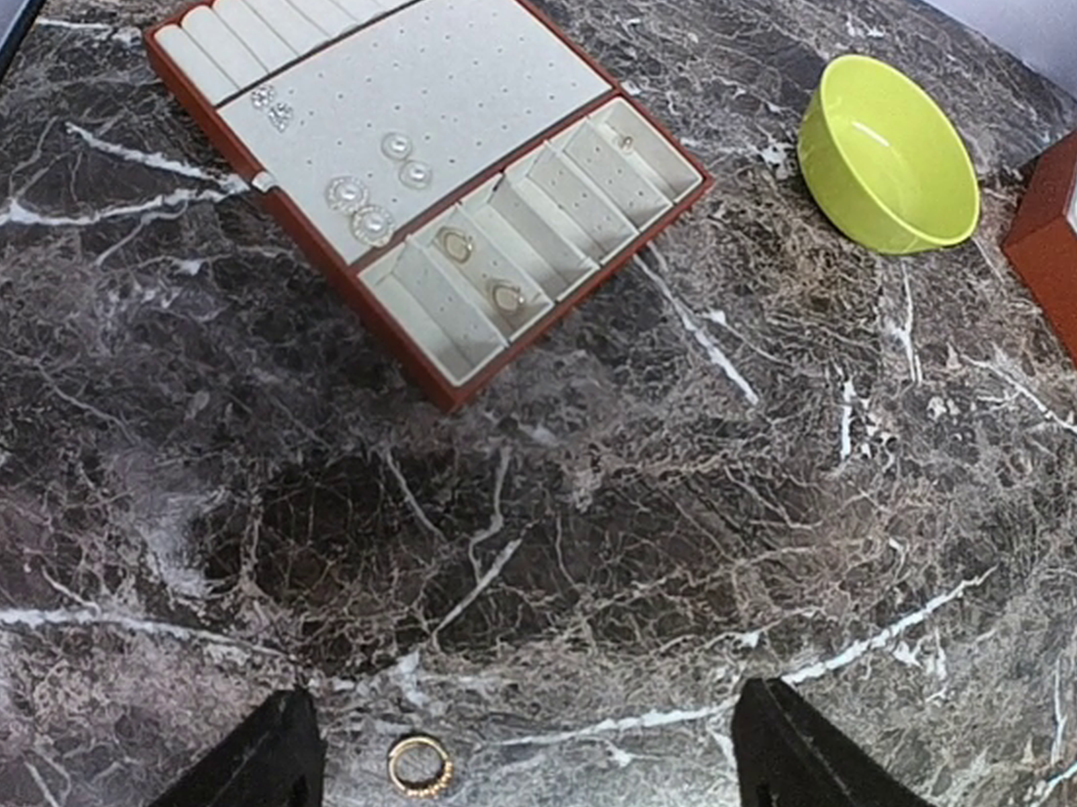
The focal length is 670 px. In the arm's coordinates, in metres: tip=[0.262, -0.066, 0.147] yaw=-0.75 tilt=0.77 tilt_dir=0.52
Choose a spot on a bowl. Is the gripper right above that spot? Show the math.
Bowl: pixel (886, 161)
Spot straight below the gripper: (418, 641)
Error right in the image ≈ 0.252 m
Error up in the image ≈ 0.236 m
Image right, in the arm's axes = (cos(yaw), sin(yaw)) = (cos(-0.75), sin(-0.75)) = (0.732, -0.682)
Image up, in the arm's axes = (-sin(yaw), cos(yaw)) = (0.682, 0.732)
Move = error right × image right + error up × image up = 0.252 × (0.732, -0.682) + 0.236 × (0.682, 0.732) = (0.345, 0.001) m
Target = tip + move = (0.262, -0.066) + (0.345, 0.001) = (0.607, -0.065) m
Length of the move = √(0.345² + 0.001²) = 0.345 m
Lined up (within 0.02 m)? 0.345 ≥ 0.02, so no
